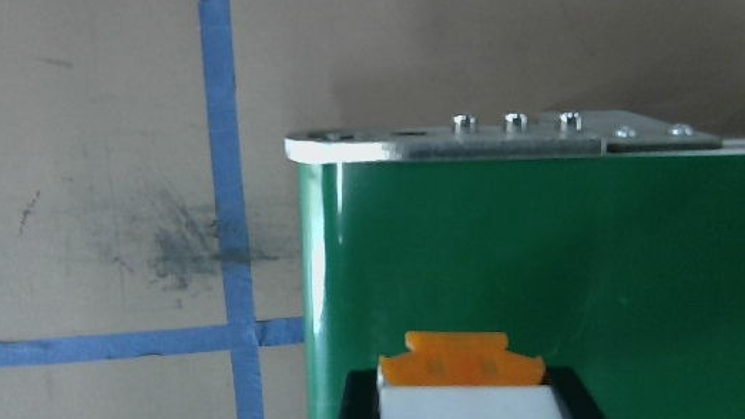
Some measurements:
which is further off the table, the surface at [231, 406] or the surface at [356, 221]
The surface at [356, 221]

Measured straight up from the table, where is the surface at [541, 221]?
7.0 cm

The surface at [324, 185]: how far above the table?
7.2 cm

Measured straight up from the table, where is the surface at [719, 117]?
0.0 cm

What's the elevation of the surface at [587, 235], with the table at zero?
6.9 cm

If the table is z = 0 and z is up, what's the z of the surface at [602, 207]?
6.9 cm

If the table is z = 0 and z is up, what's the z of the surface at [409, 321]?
7.0 cm

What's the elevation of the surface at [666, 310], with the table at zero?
6.8 cm

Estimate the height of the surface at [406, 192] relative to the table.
7.1 cm

